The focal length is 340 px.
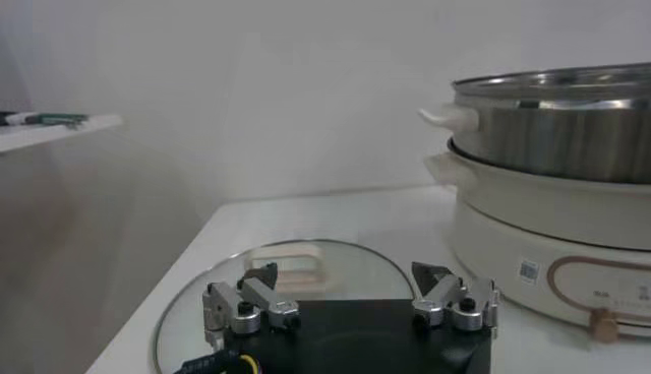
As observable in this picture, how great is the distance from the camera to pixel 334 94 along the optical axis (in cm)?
64.0

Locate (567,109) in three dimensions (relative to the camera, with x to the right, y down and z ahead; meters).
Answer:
(0.182, -0.062, 0.252)

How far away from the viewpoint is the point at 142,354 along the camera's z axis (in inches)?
12.88

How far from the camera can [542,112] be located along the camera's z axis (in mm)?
265

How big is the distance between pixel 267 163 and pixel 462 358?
0.594 meters

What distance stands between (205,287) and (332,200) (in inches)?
12.38

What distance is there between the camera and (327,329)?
15.6 centimetres

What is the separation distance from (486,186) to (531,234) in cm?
5.8

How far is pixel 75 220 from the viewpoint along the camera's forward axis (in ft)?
2.374

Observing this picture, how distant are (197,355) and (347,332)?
0.231m

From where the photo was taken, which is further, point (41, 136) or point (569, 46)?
point (569, 46)

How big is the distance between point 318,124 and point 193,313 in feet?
1.355

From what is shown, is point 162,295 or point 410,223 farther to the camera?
point 410,223

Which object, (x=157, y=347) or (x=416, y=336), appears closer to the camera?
(x=416, y=336)

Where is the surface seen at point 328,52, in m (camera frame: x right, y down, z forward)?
(-0.001, -0.254, 0.614)

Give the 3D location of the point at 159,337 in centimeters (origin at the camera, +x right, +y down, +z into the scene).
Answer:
(-17.6, 15.3, 34.4)

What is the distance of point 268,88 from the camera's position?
2.087 ft

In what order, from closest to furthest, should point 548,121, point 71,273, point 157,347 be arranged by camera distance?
1. point 548,121
2. point 157,347
3. point 71,273

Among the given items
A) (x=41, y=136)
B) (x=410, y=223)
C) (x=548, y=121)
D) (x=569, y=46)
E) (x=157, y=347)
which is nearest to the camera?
(x=548, y=121)

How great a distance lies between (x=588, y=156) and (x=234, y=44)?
568 millimetres

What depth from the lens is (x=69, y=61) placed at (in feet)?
2.021

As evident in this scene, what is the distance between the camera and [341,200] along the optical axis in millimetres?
666

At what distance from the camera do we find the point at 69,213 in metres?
0.719
